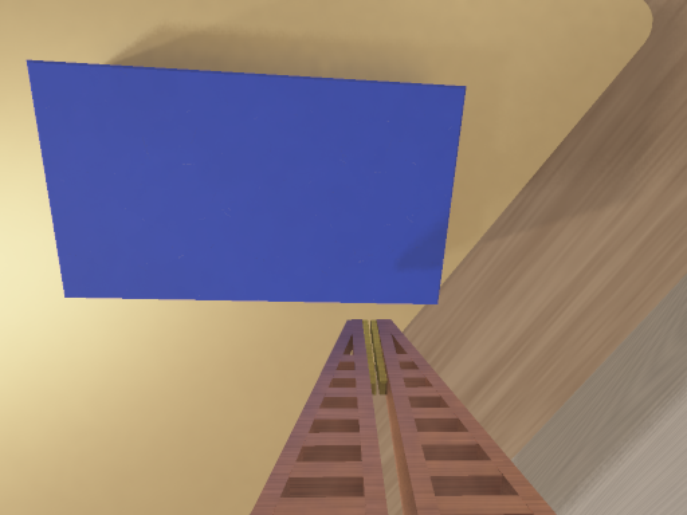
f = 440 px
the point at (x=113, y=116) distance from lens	14.4 centimetres
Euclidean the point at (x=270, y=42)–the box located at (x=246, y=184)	6.9 centimetres
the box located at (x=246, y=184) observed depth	15.4 centimetres
